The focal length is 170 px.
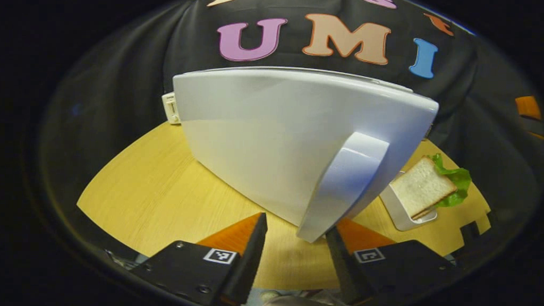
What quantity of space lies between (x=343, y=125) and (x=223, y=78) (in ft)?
0.359

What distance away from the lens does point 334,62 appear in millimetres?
558

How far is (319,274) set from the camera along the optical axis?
160mm

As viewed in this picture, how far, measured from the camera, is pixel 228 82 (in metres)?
0.130

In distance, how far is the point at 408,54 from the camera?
1.367 feet

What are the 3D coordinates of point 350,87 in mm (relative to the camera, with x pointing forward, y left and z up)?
(72, -38, 38)

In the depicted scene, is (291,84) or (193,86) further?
(193,86)

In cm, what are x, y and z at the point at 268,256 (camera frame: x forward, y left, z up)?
(18.8, 1.0, -15.7)

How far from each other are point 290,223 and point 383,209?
179 mm

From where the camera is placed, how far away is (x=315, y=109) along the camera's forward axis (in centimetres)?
9.3

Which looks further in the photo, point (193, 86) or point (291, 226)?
point (291, 226)

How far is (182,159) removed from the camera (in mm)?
364

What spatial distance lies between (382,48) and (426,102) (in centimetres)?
74.3

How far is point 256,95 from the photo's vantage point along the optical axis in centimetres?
11.8

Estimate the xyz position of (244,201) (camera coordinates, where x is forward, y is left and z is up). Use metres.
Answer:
(0.267, 0.048, -0.090)

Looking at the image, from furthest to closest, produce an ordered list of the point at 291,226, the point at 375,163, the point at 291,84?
the point at 291,226 → the point at 291,84 → the point at 375,163

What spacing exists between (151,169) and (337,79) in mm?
419

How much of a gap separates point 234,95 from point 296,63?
586 millimetres

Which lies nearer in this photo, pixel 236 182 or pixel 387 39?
pixel 236 182

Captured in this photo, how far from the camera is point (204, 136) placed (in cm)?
22.8

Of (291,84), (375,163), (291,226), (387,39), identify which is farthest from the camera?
(387,39)

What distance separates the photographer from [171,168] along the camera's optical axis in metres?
0.334

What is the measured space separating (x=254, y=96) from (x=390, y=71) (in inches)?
29.73
